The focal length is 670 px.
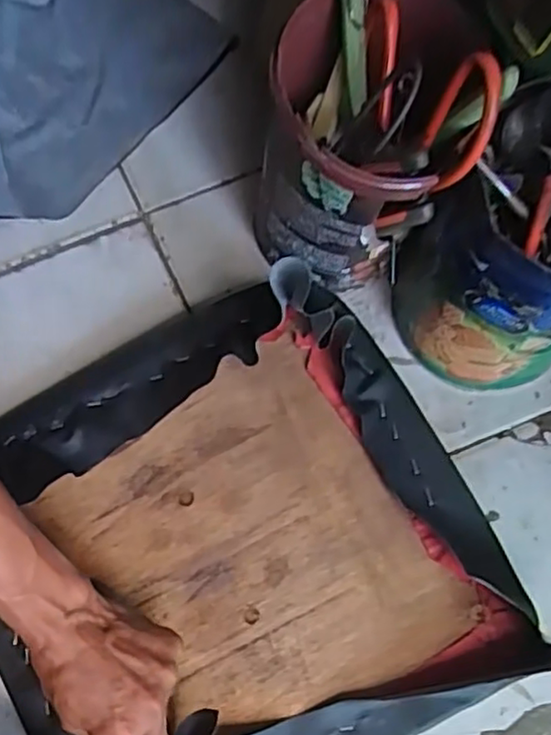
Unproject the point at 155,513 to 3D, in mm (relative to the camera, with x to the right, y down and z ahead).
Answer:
(-92, 112, 489)

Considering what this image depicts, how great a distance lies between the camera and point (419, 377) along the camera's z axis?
23.35 inches

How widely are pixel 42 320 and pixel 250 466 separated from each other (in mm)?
221

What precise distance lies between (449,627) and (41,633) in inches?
11.51

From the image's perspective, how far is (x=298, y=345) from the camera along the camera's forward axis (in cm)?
54.7

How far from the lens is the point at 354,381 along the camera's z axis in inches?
21.16

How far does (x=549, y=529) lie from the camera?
0.56 meters

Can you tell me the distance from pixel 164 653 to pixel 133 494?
13.9 centimetres

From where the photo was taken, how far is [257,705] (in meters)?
0.44

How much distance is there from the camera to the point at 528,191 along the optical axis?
510 millimetres

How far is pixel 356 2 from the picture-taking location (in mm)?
529

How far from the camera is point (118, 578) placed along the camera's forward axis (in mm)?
464

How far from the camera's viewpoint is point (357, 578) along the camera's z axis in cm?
48.4

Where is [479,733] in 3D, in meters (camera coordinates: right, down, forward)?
(0.153, 0.274, 0.475)

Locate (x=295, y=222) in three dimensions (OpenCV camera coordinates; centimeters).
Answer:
(0.9, -9.9, 55.6)

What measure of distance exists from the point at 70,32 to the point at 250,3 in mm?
163

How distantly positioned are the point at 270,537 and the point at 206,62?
1.472 ft

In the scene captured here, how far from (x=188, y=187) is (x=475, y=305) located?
275mm
